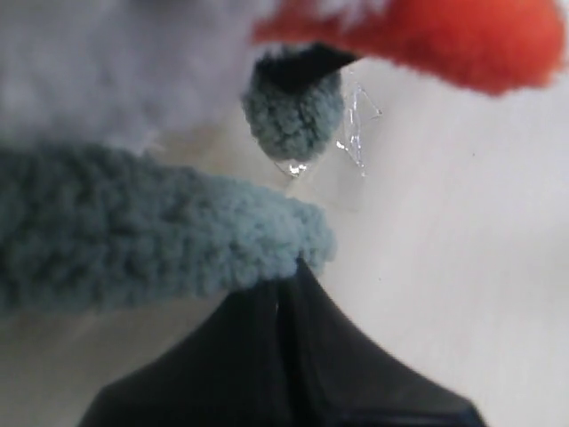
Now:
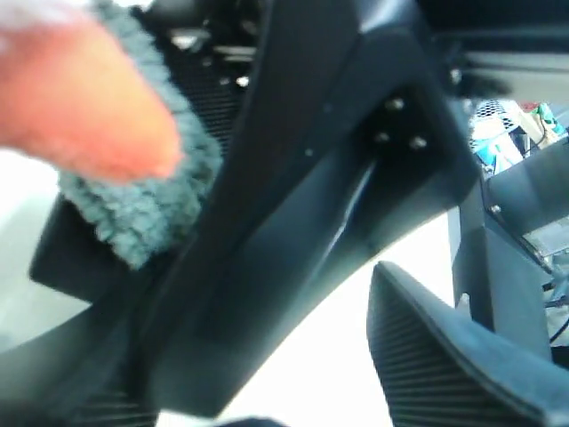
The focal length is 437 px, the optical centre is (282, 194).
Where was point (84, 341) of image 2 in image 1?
on the gripper
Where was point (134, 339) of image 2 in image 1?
on the gripper
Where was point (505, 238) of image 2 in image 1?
out of view
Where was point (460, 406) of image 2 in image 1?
on the gripper
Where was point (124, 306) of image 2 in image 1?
on the gripper
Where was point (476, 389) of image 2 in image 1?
on the gripper
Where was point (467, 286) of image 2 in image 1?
out of view
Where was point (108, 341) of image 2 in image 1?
on the gripper
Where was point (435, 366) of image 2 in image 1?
on the gripper
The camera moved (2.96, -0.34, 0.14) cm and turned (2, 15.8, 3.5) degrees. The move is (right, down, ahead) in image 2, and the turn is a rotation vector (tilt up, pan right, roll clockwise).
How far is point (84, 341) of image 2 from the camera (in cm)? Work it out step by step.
In image 1: it moves with the camera, so can't triangulate
Estimated depth: about 7.2 cm
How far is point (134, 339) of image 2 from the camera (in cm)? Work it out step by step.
In image 1: it moves with the camera, so can't triangulate
Estimated depth: about 8.1 cm
